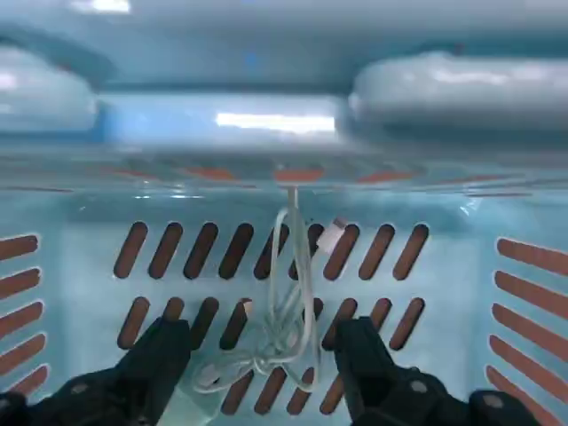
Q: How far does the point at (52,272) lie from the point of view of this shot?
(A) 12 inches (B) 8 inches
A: B
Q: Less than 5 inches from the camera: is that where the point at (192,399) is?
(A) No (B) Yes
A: A
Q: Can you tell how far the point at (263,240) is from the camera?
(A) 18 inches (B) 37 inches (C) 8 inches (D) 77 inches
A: C
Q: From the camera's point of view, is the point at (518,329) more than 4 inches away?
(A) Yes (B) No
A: A
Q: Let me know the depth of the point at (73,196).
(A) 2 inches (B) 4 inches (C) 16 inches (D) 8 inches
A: D
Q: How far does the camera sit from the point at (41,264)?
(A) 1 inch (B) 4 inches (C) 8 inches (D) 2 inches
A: C
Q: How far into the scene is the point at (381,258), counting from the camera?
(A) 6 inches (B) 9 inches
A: B
